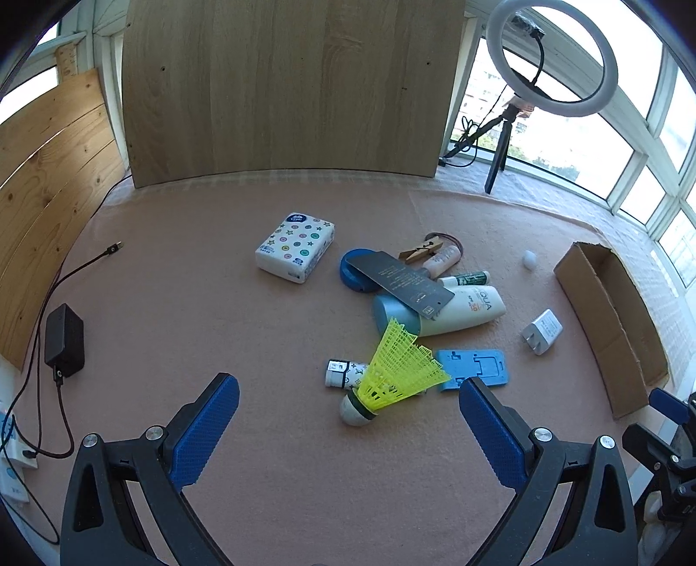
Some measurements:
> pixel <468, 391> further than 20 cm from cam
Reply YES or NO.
NO
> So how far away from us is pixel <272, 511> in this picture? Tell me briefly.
Pixel <272, 511> is at a depth of 14.0 cm.
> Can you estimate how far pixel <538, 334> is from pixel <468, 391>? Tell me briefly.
In the real scene, pixel <468, 391> and pixel <538, 334> are separated by 20.3 cm, point to point.
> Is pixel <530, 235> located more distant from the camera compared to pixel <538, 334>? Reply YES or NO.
YES
